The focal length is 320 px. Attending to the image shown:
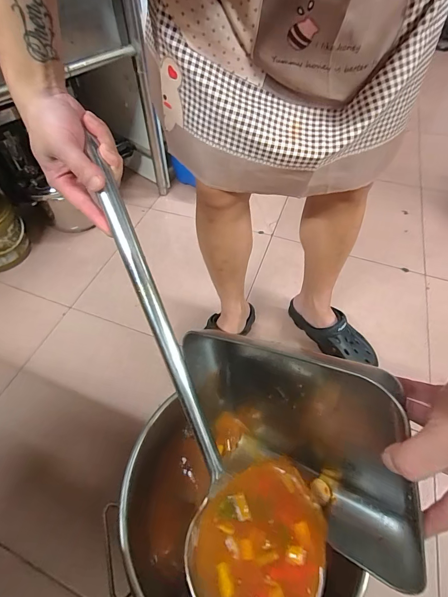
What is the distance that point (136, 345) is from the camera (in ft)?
3.06

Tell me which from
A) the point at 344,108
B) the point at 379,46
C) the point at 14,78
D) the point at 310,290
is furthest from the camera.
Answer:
the point at 310,290

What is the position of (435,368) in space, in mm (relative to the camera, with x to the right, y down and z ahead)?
(524, 165, 846)

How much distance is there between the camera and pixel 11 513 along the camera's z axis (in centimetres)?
73.6

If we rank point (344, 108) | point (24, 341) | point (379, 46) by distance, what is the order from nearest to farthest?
point (379, 46) → point (344, 108) → point (24, 341)

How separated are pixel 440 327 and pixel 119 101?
1.25 metres

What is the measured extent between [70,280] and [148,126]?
588 millimetres

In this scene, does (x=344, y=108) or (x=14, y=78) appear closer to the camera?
(x=14, y=78)

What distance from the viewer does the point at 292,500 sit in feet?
1.14

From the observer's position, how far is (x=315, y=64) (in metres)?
0.38

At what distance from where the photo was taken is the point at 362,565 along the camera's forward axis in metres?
0.33

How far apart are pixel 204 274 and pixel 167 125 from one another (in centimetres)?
63.9

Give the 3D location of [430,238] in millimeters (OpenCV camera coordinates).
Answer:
(719, -218, 1136)

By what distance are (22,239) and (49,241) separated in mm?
88

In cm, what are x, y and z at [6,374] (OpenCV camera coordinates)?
(-58.3, 19.5, 87.8)

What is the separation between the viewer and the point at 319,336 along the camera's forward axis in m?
0.83

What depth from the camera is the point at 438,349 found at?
34.49 inches

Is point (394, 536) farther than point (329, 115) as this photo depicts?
No

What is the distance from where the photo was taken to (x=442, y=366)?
840mm

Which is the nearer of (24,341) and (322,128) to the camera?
(322,128)

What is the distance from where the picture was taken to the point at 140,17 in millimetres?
788

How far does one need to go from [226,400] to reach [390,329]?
694mm

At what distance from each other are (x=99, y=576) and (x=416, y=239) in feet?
4.08
